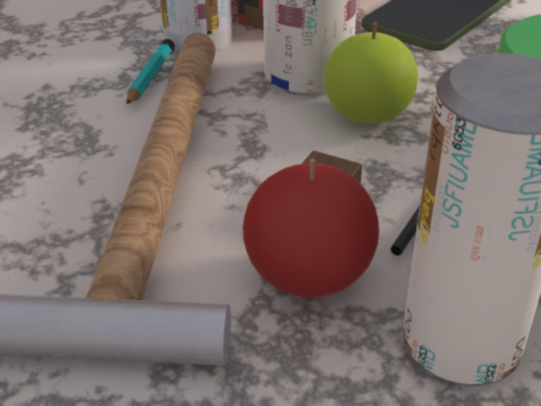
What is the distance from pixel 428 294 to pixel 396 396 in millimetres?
49

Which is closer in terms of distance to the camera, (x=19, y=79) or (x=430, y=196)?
(x=430, y=196)

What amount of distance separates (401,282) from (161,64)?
0.272 m

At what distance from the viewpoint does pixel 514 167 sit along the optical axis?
25.3 cm

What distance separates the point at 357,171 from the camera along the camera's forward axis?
1.404ft

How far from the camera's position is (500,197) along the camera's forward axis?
10.28 inches

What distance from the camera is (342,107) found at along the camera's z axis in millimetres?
479

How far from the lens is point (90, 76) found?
1.821 feet

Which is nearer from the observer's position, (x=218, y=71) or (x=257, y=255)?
(x=257, y=255)

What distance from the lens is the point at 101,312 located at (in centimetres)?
32.6

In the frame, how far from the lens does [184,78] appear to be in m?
0.497

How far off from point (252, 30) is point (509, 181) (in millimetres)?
394

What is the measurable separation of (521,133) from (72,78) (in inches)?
15.29

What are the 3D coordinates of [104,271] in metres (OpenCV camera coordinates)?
(-0.077, 0.032, 0.350)

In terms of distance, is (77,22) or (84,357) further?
(77,22)

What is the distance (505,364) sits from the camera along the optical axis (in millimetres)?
316

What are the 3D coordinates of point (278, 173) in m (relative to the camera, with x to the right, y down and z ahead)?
(0.004, -0.014, 0.357)
